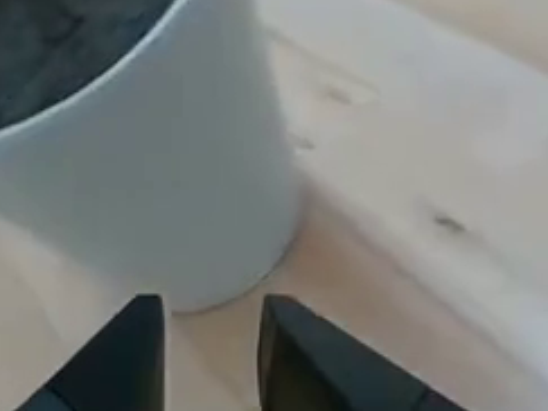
measured distance the surface at (409, 296) to the surface at (411, 5) - 152 mm
range to the surface at (107, 190) - 208 mm
the surface at (409, 296) depth (from camera) - 273 mm
the surface at (91, 127) or the surface at (375, 98) in front - the surface at (91, 127)
the surface at (411, 5) camera depth - 358 mm
the surface at (43, 150) camera depth - 184 mm
estimated depth of the surface at (66, 249) - 246 mm
